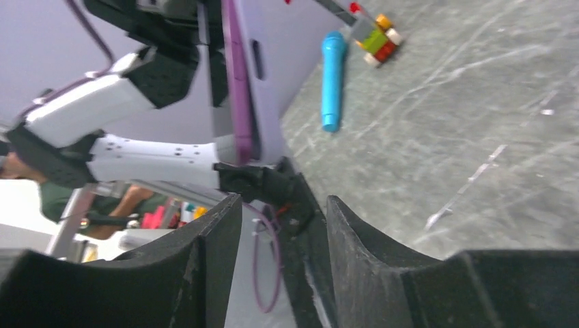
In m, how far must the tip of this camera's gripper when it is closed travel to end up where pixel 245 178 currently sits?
0.337

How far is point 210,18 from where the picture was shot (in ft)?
0.729

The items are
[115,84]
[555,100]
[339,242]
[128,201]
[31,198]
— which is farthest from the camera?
[31,198]

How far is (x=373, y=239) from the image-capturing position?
0.286ft

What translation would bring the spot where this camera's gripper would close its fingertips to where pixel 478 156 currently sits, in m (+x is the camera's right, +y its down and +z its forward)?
(0.191, -0.025, 0.147)

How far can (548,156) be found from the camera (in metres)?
0.247

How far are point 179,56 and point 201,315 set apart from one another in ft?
0.994

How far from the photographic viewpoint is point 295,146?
63.1 cm

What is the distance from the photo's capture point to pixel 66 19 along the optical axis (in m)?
0.569

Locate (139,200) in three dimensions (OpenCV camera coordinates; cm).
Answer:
(-74.7, 18.2, 141.7)

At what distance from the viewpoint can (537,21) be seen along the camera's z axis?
0.303 meters

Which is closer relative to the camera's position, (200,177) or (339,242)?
(339,242)

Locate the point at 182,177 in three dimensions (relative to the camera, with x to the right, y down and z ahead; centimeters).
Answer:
(-18.1, 2.4, 47.6)

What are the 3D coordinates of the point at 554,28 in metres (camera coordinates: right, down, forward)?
(0.252, -0.131, 0.286)

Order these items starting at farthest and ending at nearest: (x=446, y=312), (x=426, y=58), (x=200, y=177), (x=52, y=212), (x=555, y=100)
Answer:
(x=52, y=212) → (x=200, y=177) → (x=426, y=58) → (x=555, y=100) → (x=446, y=312)

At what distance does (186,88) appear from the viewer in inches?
13.66

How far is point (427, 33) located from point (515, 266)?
0.476 metres

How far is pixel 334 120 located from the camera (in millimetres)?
515

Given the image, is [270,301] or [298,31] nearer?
[270,301]

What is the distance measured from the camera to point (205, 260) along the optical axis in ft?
0.286

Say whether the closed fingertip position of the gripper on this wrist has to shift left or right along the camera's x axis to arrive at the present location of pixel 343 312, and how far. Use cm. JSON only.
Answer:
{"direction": "right", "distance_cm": 2.1}

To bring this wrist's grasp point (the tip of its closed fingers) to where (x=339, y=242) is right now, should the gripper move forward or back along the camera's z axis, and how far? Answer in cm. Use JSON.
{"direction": "back", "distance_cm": 5.0}

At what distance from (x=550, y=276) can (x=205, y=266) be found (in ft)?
0.262

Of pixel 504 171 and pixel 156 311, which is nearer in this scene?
pixel 156 311

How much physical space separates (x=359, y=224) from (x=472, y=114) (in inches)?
11.36

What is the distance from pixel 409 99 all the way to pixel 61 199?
1316mm

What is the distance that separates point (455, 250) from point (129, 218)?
1.415 m
